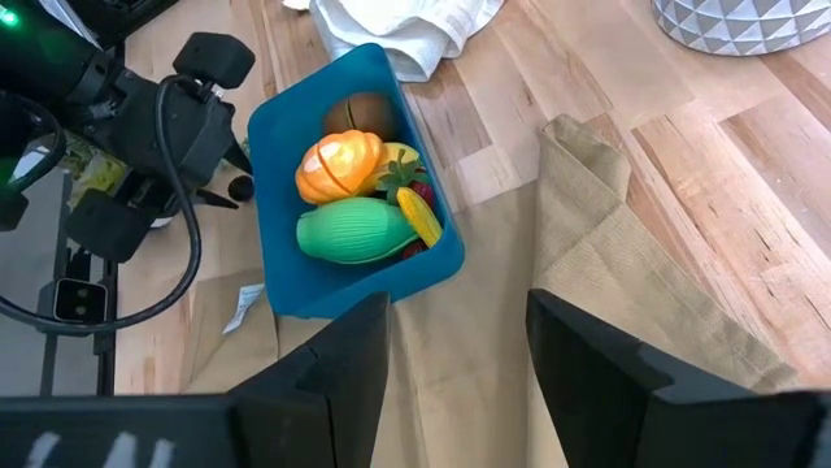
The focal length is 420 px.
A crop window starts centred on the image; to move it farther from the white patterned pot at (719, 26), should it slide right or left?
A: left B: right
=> A: left
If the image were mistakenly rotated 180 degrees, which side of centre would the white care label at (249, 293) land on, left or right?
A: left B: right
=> B: right
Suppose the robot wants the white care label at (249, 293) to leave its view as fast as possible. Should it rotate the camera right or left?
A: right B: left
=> A: right
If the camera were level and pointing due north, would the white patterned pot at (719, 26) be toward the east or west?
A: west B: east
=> B: east
